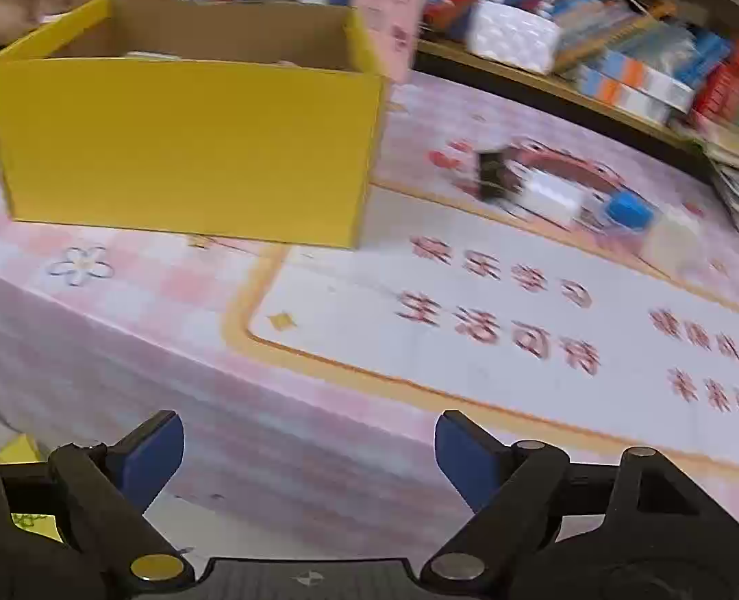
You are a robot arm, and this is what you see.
From where this photo was taken, how far away is the white block at <555, 198>? about 40.9 cm
How far away from the viewer does point <47, 216> sit? about 28.6 cm
which one closer to camera, the printed mat at <531, 335> or point <436, 135>? the printed mat at <531, 335>
Given 12 cm, is the yellow cardboard box at <188, 157> nearer the camera than that? True or false? false
Which one is closer up, the pink box at <390, 10> or the pale cube at <674, 243>? the pale cube
Pick the nearer of the black clip at <493, 175> and point <416, 118>. the black clip at <493, 175>
How far do you reckon the pink box at <390, 10> is from the printed mat at <531, 335>? about 43.8 cm
How far from the camera would you say point <157, 83> is? about 23.6 cm
